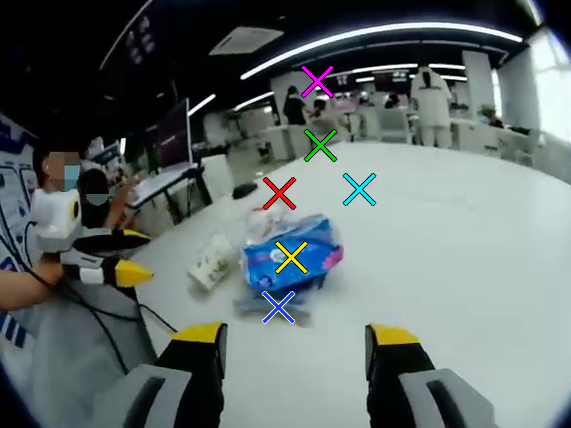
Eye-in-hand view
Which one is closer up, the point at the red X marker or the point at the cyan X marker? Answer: The point at the cyan X marker
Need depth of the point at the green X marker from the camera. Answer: 290.7 centimeters
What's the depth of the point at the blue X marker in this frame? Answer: 23.2 centimeters
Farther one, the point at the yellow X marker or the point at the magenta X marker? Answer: The point at the magenta X marker
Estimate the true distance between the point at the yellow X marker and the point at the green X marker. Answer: 289.3 centimeters
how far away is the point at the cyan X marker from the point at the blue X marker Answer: 39.7 centimeters
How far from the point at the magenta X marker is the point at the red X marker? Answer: 493.0 centimeters
